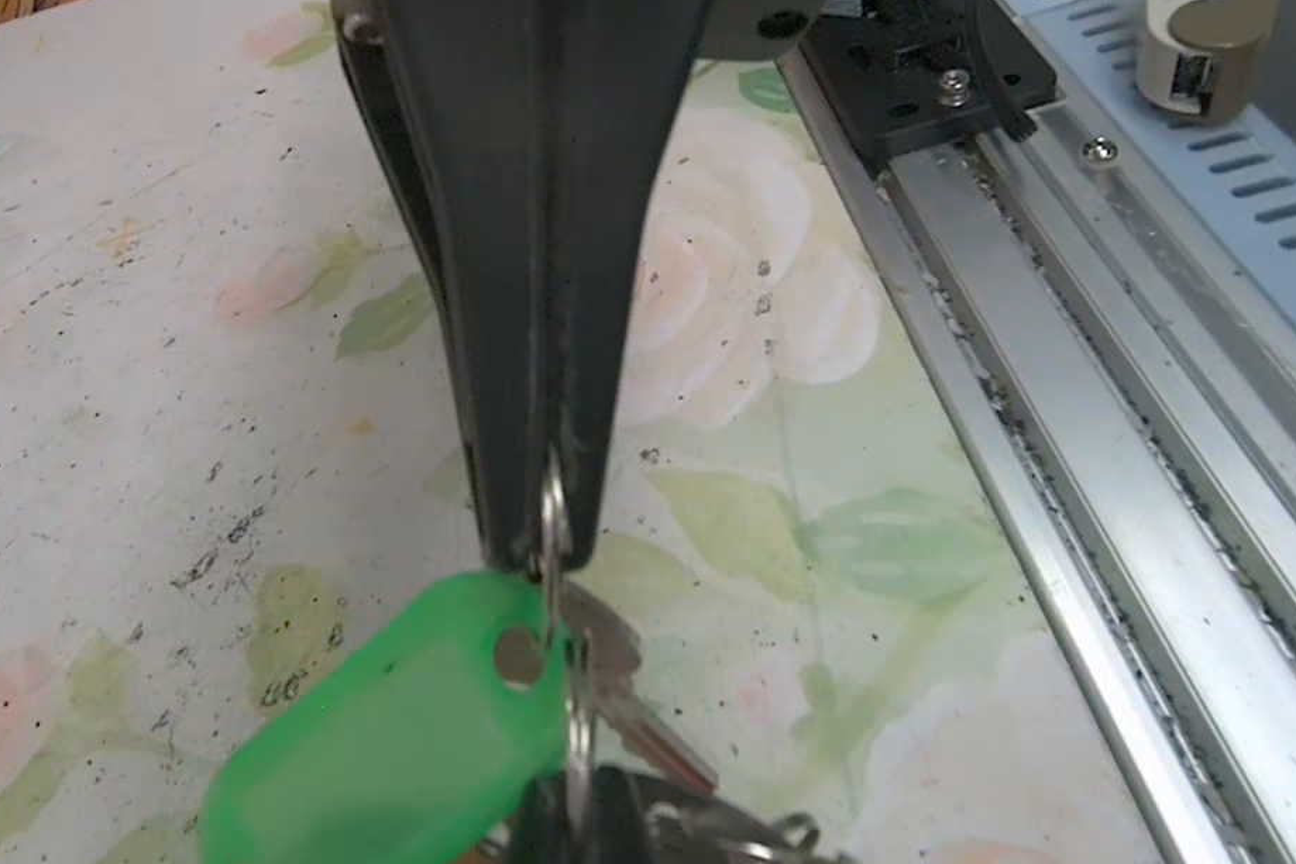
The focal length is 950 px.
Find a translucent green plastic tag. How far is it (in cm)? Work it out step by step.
Location: (412, 742)
Edges: (316, 684), (459, 853)
Span in pixels = sqrt((459 - 316)**2 + (853 - 684)**2) = 221 px
True span ~ 2.2 cm
Distance = focal length * true span / span in pixels = 950 * 2.2 / 221 = 9.5 cm
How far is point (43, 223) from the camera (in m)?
0.432
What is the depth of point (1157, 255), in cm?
27.6
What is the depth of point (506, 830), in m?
0.100
